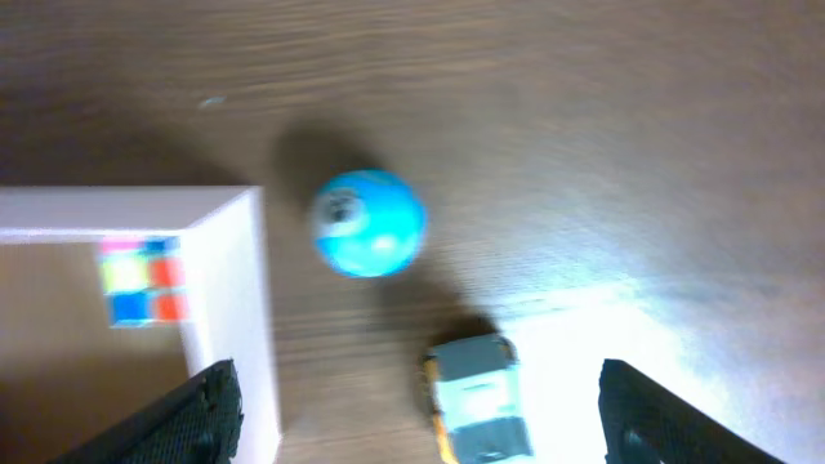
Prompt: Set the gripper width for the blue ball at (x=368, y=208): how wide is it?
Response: About 5.8 centimetres, judging by the image.

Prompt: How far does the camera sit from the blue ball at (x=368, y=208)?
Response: Depth: 20.8 centimetres.

